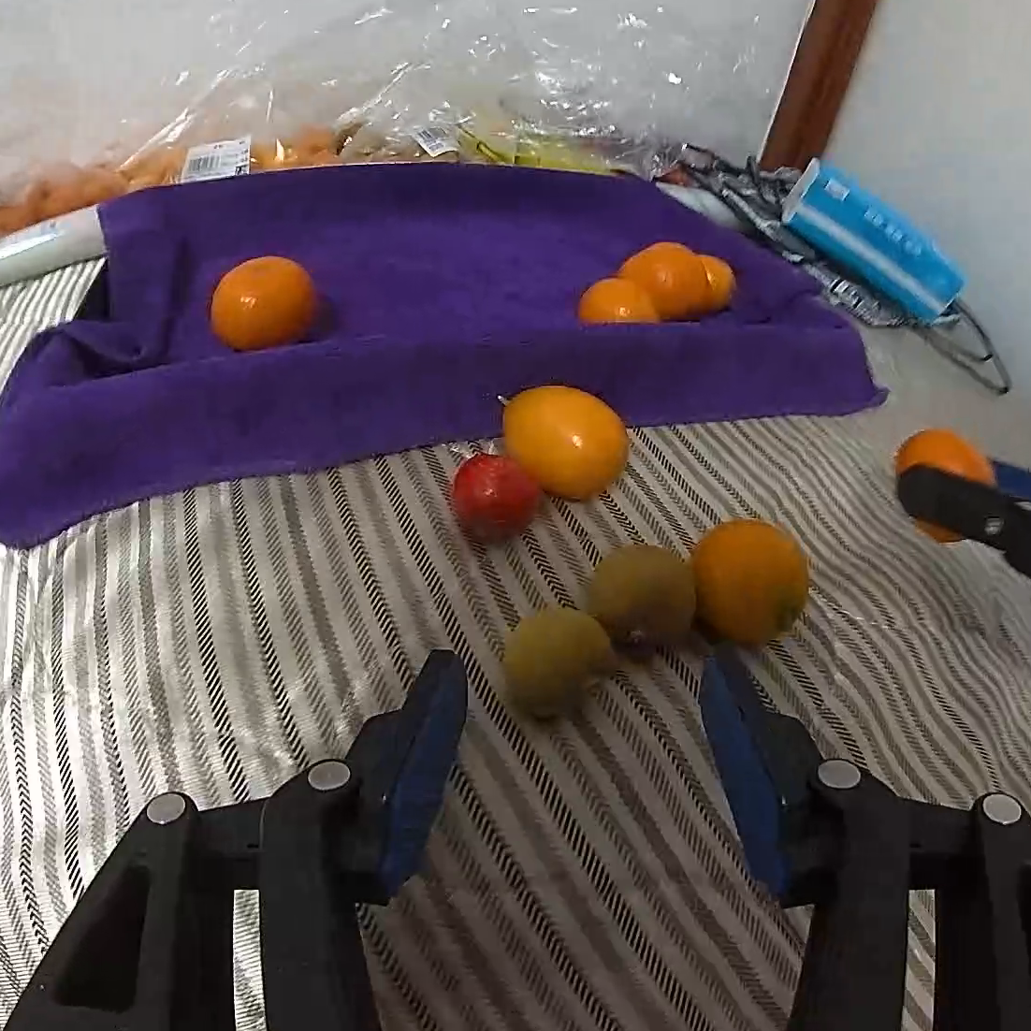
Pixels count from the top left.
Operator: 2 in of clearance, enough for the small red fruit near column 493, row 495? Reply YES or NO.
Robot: YES
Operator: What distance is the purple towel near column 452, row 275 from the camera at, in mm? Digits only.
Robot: 257
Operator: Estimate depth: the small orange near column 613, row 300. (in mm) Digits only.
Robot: 219
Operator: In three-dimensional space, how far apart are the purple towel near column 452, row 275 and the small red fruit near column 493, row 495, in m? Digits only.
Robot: 0.16
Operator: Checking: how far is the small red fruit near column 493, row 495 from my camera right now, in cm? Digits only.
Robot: 15
